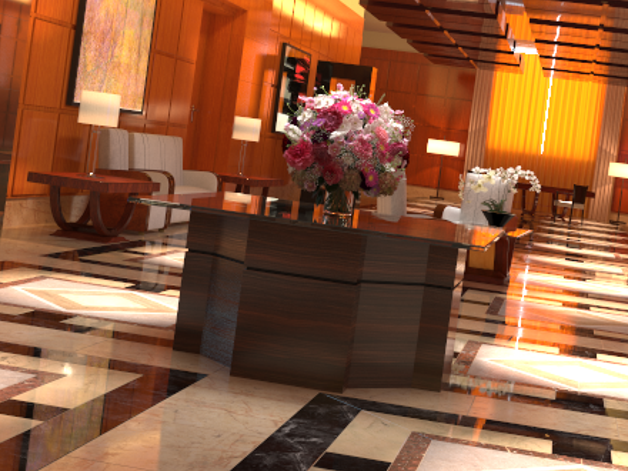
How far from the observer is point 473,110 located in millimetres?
32733

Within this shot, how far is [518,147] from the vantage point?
32614mm

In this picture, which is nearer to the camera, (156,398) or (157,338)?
(156,398)

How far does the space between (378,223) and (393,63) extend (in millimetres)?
27660

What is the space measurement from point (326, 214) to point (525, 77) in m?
27.1

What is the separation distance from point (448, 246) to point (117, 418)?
5.20 feet

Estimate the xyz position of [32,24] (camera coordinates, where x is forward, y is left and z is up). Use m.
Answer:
(11.03, 2.45, 1.83)

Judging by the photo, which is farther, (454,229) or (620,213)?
(620,213)

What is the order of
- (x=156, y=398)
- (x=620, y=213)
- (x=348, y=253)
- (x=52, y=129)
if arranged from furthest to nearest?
(x=620, y=213) → (x=52, y=129) → (x=348, y=253) → (x=156, y=398)

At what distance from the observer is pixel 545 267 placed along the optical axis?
1434cm

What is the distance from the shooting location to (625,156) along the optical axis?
32169 millimetres

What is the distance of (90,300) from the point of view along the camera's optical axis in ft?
24.7

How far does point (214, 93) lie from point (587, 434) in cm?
1244

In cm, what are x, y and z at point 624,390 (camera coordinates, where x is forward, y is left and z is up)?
(667, -164, -82)

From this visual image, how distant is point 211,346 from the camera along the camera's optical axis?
6.12 meters

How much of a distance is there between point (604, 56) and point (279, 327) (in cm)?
1799

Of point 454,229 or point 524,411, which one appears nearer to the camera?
point 524,411

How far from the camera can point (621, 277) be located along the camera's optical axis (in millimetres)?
14274

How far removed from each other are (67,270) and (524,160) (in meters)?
25.0

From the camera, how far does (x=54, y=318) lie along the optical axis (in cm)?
673

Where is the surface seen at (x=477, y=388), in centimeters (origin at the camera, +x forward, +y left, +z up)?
(619, -80, -74)

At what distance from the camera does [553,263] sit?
15.1m

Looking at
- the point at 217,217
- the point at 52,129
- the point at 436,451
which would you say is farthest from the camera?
the point at 52,129
